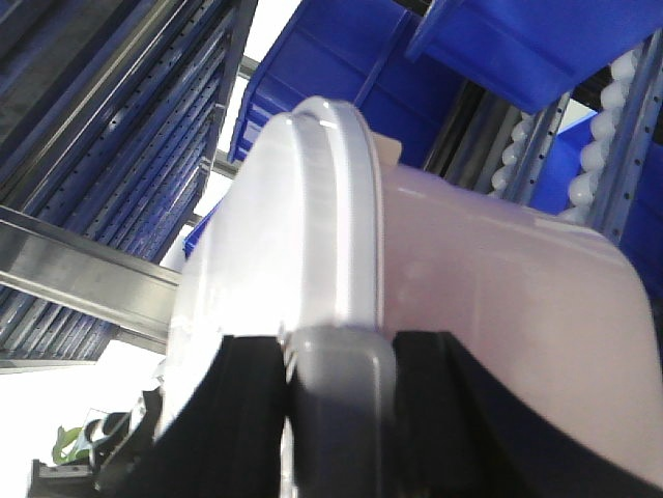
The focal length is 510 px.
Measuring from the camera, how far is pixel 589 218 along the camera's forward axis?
50.5 centimetres

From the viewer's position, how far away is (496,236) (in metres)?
0.152

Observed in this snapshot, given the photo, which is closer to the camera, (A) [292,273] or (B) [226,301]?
(A) [292,273]

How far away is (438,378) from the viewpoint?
9.1 centimetres

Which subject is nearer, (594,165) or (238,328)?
(238,328)

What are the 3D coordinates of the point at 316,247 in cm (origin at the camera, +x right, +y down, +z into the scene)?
(-0.3, 0.3, 11.3)

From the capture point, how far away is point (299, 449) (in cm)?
9.6

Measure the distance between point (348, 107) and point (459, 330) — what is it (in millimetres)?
69

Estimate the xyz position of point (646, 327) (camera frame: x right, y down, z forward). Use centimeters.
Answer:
(9.5, 2.8, 15.6)

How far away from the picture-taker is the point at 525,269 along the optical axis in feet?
0.487

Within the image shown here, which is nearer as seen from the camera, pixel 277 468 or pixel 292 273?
pixel 277 468

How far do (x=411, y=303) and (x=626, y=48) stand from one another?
0.483 meters

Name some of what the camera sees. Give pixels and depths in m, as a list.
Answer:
- bin (497,310): 0.141 m

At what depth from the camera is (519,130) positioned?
2.463ft

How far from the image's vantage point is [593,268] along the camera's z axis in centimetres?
15.7

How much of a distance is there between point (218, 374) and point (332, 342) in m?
0.023

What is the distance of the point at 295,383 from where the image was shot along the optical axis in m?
0.100

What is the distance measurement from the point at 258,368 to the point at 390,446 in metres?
0.028
